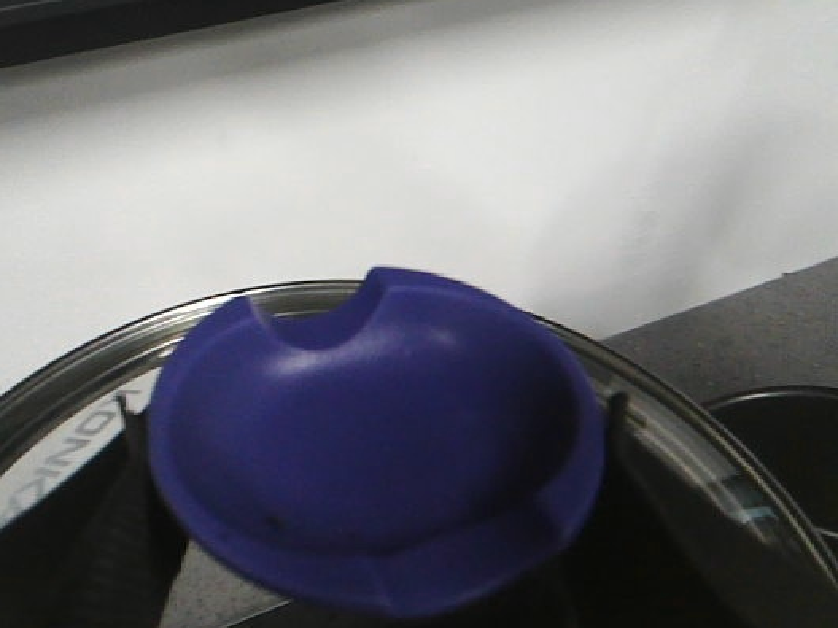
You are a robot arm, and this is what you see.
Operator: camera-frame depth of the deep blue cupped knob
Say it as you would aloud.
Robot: One hundred millimetres
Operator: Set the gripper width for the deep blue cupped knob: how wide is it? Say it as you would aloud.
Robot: Fifty-two millimetres
